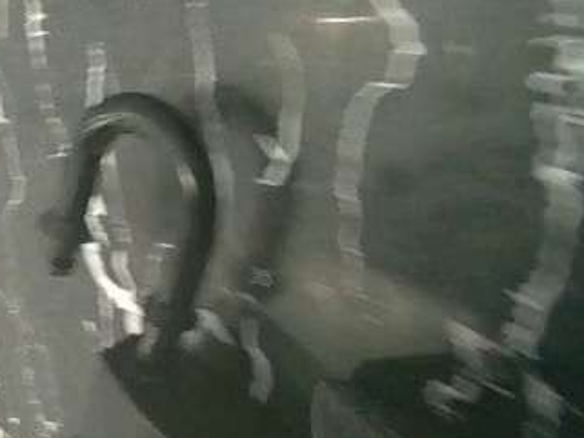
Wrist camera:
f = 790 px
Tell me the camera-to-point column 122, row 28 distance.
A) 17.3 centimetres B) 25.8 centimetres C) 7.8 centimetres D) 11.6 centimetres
A)
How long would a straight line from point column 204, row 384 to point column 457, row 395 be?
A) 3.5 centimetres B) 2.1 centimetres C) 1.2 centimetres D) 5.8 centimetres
D)
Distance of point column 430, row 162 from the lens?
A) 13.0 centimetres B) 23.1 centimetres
A)
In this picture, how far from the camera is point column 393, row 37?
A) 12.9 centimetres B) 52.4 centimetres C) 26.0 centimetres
A)
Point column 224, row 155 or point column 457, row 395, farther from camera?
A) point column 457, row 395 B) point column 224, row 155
B)
